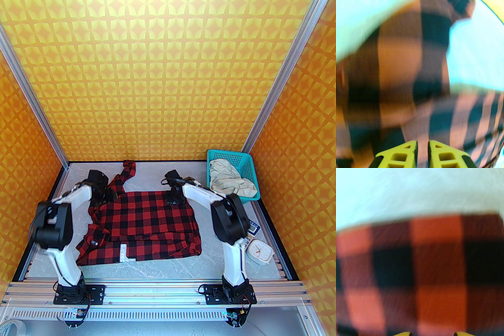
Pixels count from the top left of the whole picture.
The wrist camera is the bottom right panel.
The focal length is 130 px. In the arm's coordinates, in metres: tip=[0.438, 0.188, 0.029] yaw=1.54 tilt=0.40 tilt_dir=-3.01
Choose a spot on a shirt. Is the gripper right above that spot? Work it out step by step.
Shirt: at (430, 277)
Going straight down, the gripper lands at: (431, 320)
Error right in the image ~ -0.001 m
Error up in the image ~ 0.038 m
Image right, in the arm's axes = (cos(yaw), sin(yaw)) = (cos(1.54), sin(1.54)) = (0.031, 1.000)
Image up, in the arm's axes = (-sin(yaw), cos(yaw)) = (-1.000, 0.031)
Move = error right * image right + error up * image up = -0.001 * (0.031, 1.000) + 0.038 * (-1.000, 0.031) = (-0.038, 0.000) m
New position = tip + move = (0.438, 0.188) + (-0.038, 0.000) = (0.400, 0.188) m
Length of the move = sqrt((-0.038)**2 + 0.000**2) = 0.038 m
Lined up (within 0.02 m)? 0.038 >= 0.02, so no
